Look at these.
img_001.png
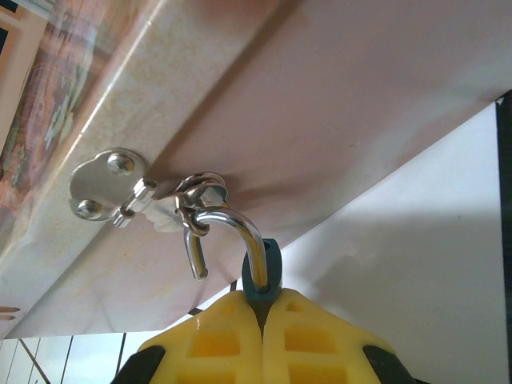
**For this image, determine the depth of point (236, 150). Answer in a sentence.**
The distance between the lens and point (236, 150) is 3.0 in.

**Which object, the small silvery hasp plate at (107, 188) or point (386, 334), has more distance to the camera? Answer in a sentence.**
Comparing point (386, 334) and the small silvery hasp plate at (107, 188), the more distant object is point (386, 334).

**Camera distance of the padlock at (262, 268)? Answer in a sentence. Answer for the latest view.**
The padlock at (262, 268) appears at a camera distance of 3.3 in.

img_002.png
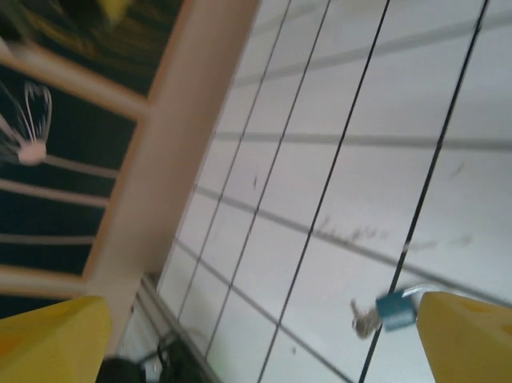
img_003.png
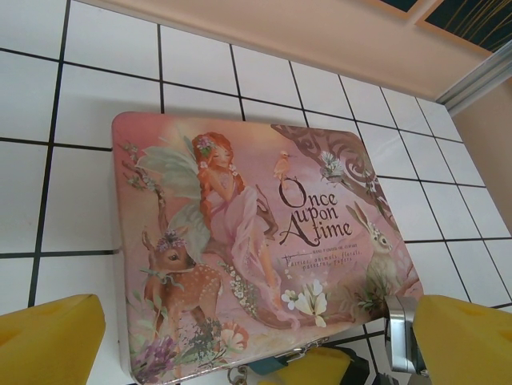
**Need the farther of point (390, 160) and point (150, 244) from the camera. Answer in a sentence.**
Of the pair point (390, 160) and point (150, 244), the one farther out is point (390, 160).

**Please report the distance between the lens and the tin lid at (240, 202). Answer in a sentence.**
From the look of it, the tin lid at (240, 202) is 9.2 in from the camera.

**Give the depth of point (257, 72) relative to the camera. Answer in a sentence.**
The estimated depth of point (257, 72) from the camera is 17.5 in.

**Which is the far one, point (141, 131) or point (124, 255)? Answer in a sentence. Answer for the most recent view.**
Looking at point (141, 131) and point (124, 255), the one further back is point (141, 131).

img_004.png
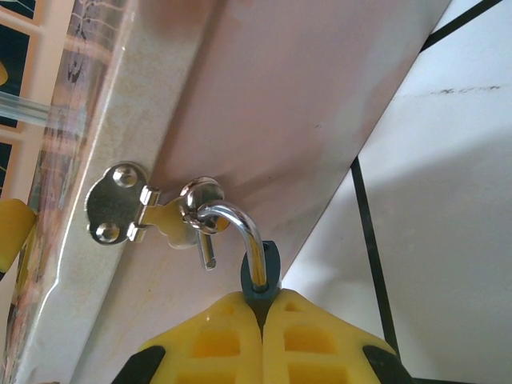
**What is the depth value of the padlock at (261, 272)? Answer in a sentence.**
The photo places the padlock at (261, 272) at a depth of 3.3 in.

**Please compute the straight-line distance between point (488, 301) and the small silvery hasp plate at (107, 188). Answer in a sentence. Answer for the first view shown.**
The distance separating point (488, 301) and the small silvery hasp plate at (107, 188) is roughly 3.7 in.

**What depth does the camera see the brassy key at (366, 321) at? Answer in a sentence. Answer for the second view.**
From where the picture was taken, the brassy key at (366, 321) is about 9.8 in away.

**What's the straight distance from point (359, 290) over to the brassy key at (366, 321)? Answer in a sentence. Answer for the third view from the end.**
Point (359, 290) and the brassy key at (366, 321) are 1.0 in apart.

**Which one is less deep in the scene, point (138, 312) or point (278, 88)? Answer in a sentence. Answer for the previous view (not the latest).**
Of point (138, 312) and point (278, 88), nearest the camera position is point (138, 312).

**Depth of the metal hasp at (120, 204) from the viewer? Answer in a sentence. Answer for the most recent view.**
The distance from the camera to the metal hasp at (120, 204) is 3.0 in.

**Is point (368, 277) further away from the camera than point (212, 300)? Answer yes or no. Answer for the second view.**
No.

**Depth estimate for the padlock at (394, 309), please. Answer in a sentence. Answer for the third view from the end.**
Along the camera's viewing axis, the padlock at (394, 309) is 9.0 in out.

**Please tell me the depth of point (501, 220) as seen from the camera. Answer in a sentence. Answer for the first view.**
Looking through the camera, point (501, 220) is about 3.1 in away.

